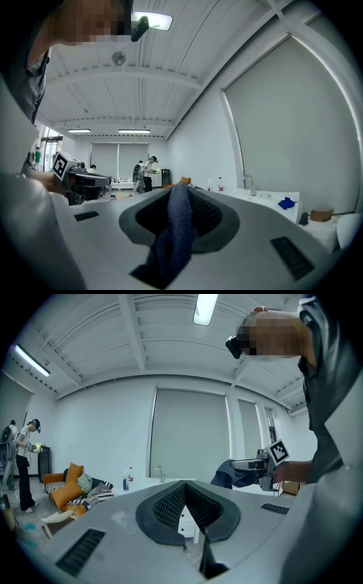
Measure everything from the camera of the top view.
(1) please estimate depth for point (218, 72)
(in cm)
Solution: 128.6 centimetres
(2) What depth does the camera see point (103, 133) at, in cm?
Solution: 340.0 centimetres
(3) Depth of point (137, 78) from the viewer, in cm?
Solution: 132.2 centimetres
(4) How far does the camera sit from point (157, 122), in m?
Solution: 2.981 metres
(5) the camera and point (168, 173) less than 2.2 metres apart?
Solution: no
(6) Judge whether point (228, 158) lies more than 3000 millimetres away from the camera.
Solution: no
